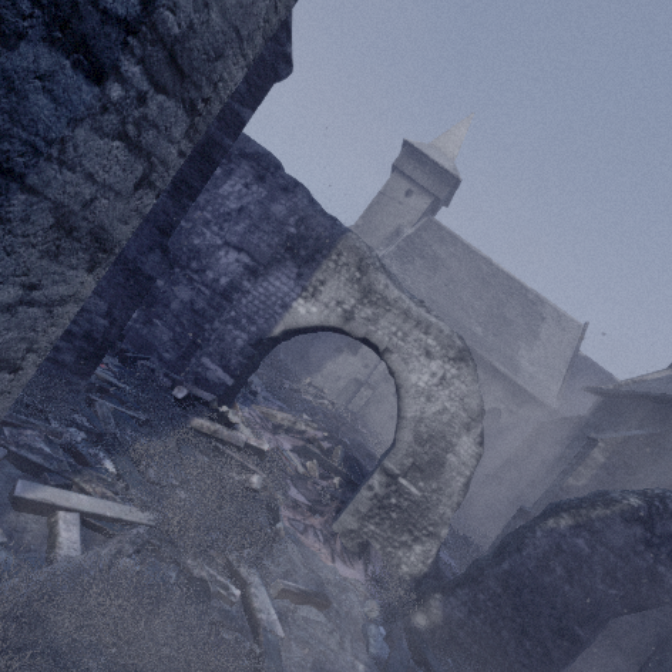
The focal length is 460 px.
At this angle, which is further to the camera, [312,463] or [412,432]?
[312,463]

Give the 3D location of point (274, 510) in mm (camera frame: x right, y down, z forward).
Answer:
(-887, 2509, 6346)

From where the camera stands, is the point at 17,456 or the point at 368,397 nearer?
the point at 17,456

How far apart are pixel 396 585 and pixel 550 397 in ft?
71.8

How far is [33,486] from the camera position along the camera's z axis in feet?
12.0

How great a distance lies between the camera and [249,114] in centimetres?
581

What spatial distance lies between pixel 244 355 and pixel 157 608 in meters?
5.13

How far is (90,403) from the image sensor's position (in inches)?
231

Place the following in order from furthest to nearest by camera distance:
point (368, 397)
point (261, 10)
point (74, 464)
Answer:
point (368, 397)
point (74, 464)
point (261, 10)

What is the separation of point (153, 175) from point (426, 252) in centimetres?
2736

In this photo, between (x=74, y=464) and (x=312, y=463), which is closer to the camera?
(x=74, y=464)

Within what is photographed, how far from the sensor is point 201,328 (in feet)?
26.9

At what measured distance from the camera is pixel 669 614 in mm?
8195

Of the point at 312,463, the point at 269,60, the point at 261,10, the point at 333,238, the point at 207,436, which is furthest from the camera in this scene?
the point at 312,463

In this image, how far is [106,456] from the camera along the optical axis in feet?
15.8

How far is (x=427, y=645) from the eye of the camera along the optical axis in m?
5.64

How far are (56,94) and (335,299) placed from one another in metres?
6.23

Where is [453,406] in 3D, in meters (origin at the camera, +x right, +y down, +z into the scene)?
(1.91, 1.17, 7.33)

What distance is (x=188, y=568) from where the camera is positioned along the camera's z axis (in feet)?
13.3

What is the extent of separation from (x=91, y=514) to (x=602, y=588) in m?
6.16

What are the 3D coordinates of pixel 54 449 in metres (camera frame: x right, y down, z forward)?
(-2.72, 1.11, 4.36)

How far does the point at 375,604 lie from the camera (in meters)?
5.87

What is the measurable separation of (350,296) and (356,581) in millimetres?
4496
